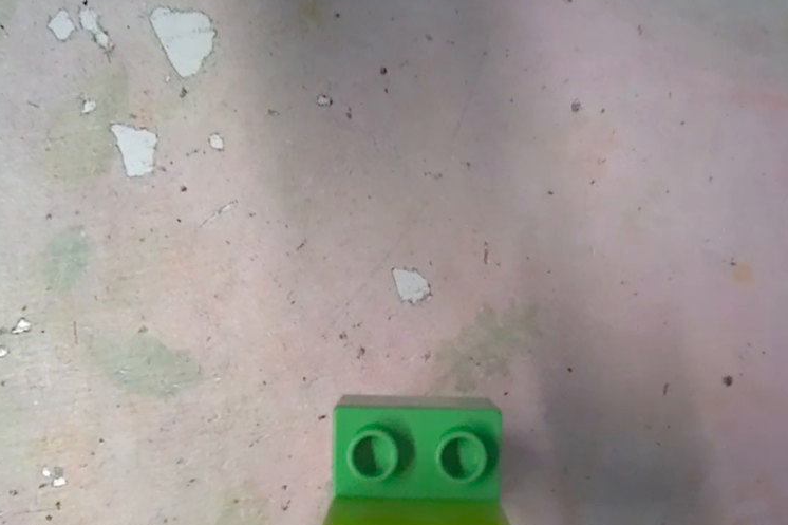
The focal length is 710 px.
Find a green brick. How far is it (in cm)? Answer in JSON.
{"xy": [417, 450], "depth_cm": 10.9}
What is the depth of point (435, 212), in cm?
23.3
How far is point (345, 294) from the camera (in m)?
0.233
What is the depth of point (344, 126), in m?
0.231
